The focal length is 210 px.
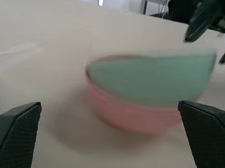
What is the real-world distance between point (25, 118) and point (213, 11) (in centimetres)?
23.4

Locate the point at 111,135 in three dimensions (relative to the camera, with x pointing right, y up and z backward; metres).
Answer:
(-0.001, -0.059, -0.230)

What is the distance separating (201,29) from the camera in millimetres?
243

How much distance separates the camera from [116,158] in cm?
20.5

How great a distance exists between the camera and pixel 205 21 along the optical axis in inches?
9.50

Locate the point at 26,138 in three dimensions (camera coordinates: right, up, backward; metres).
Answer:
(-0.034, -0.022, -0.078)

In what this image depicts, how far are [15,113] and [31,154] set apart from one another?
0.070ft

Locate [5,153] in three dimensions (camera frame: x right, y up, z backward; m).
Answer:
(-0.033, -0.022, -0.060)

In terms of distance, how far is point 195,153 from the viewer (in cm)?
8.9

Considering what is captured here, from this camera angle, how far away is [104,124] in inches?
9.60

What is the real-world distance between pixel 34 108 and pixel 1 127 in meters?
0.025

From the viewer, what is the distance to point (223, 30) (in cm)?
24.0

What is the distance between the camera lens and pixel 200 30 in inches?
9.60

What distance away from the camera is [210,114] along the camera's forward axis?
81mm

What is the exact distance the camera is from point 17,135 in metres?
0.069
